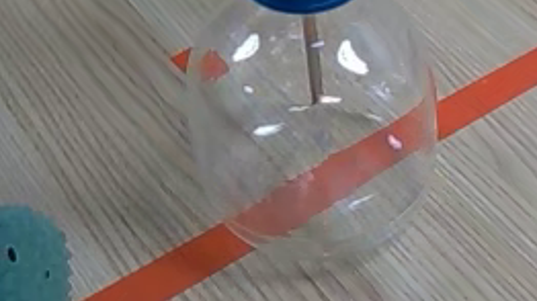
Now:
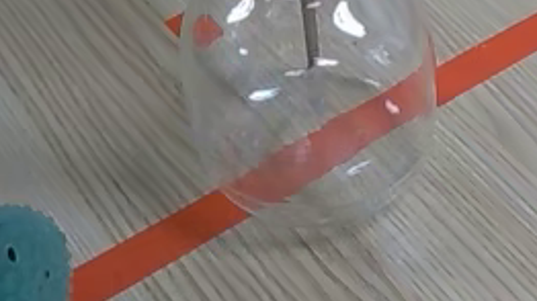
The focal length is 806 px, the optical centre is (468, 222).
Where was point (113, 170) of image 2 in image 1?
[119, 204]
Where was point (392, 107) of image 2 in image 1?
[394, 142]
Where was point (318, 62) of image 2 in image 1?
[322, 99]
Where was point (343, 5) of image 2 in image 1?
[346, 43]
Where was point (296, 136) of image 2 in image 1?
[299, 170]
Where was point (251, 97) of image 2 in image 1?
[255, 132]
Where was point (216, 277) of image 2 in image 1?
out of view
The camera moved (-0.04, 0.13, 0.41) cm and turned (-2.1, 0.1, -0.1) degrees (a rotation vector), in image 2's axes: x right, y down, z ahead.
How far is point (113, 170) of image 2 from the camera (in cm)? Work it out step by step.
Match in image 1: (119, 204)
Lens distortion: small
Without the rotation = (119, 204) rotated by (2.1, -0.1, 0.1) degrees = (117, 174)
Shift in x = 117 − 113 = 4 px, too small to triangulate
Estimated depth ≈ 33.0 cm
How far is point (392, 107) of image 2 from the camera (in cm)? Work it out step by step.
Match in image 1: (394, 142)
Lens distortion: small
Without the rotation = (394, 142) rotated by (2.1, -0.1, 0.1) degrees = (392, 112)
Shift in y = 112 − 107 = 5 px, too small to triangulate
Estimated depth ≈ 27.7 cm
